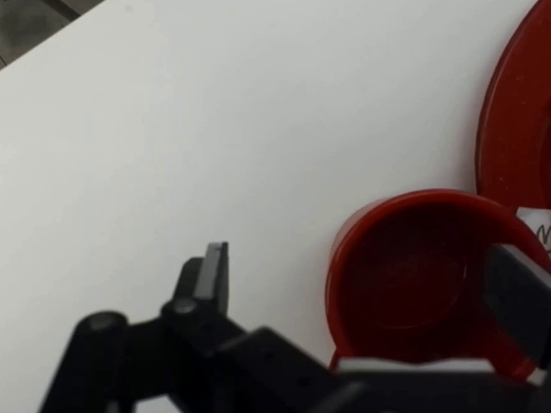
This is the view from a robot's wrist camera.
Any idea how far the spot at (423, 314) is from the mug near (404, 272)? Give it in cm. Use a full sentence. The estimated distance from the mug near (404, 272) to the spot at (423, 314) is 2.7 cm.
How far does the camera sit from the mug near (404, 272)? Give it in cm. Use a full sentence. The mug near (404, 272) is at a depth of 27.3 cm.
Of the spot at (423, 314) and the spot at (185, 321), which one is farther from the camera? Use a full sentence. Looking at the spot at (185, 321) and the spot at (423, 314), the one further back is the spot at (423, 314).
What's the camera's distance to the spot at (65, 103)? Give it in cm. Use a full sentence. From the viewpoint of this photo, the spot at (65, 103) is 28.6 cm away.
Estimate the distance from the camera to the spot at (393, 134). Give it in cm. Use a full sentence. The distance between the lens and the spot at (393, 134) is 27.2 cm.
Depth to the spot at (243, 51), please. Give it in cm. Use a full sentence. The distance from the camera to the spot at (243, 51) is 27.6 cm.
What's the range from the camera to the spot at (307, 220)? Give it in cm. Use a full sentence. Looking through the camera, the spot at (307, 220) is about 27.9 cm away.
